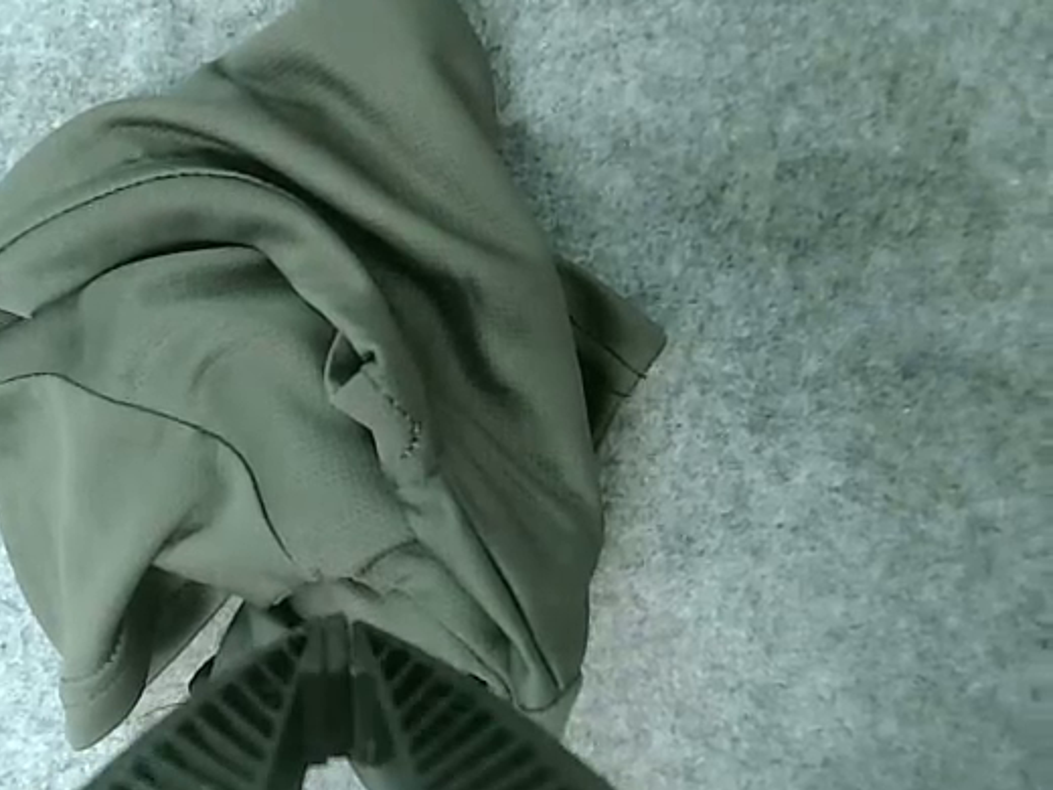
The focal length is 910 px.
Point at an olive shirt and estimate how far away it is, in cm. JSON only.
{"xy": [266, 365], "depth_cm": 18.7}
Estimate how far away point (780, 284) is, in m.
0.220
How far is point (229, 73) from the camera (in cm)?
20.6
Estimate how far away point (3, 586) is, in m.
0.254
